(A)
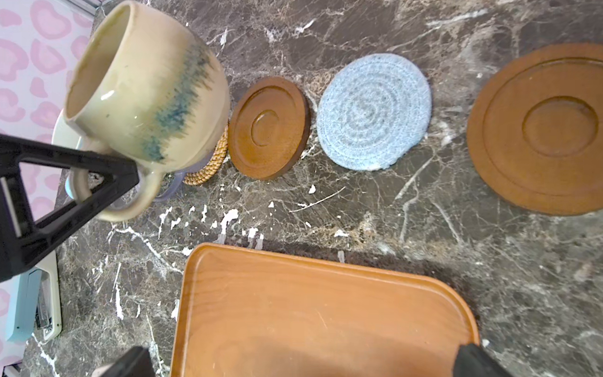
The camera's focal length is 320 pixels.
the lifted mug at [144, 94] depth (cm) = 18
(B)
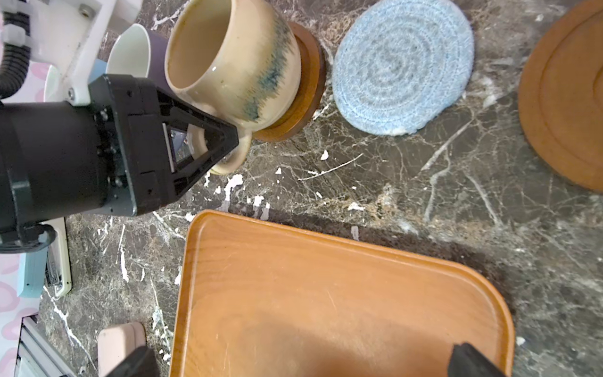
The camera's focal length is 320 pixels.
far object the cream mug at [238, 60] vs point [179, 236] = point [179, 236]
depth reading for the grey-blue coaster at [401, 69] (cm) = 24
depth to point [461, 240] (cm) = 22
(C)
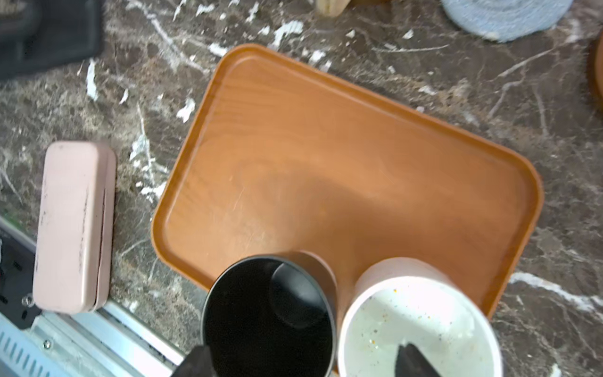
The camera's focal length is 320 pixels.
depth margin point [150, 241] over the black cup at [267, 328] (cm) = 5
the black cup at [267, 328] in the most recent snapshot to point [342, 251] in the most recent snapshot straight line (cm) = 9
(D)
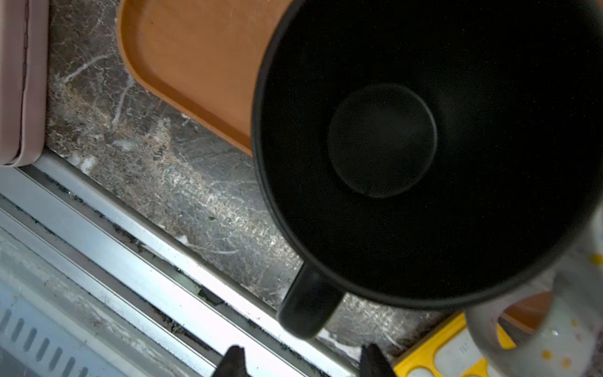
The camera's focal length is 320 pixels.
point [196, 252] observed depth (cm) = 20
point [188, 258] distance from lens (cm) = 20
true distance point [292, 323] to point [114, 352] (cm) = 17
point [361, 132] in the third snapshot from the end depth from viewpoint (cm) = 26
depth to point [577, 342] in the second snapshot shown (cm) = 18
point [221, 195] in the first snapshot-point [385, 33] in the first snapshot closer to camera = point [385, 33] in the first snapshot
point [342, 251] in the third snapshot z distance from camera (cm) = 29
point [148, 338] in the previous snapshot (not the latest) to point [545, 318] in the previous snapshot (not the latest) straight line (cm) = 37
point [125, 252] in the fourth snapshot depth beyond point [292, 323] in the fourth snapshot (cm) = 10
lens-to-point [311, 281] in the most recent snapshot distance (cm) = 10
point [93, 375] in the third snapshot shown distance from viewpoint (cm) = 34
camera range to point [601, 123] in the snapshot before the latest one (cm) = 25
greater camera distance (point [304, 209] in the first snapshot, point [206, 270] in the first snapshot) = point [206, 270] in the first snapshot
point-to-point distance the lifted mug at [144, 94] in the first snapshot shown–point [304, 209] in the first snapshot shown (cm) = 18
